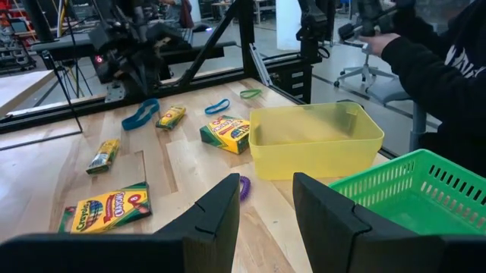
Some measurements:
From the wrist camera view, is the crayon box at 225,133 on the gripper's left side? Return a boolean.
true
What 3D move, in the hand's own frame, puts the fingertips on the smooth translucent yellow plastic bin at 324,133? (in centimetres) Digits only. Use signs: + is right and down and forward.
(13.6, 9.2, 33.7)
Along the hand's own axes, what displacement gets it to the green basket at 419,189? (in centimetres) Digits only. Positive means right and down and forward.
(21.5, 11.5, 17.8)
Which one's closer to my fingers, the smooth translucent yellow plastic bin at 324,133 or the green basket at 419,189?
green basket
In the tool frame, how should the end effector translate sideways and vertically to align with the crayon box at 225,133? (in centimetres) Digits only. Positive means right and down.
(-4.8, 9.1)
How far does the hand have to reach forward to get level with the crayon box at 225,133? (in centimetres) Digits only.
33.8
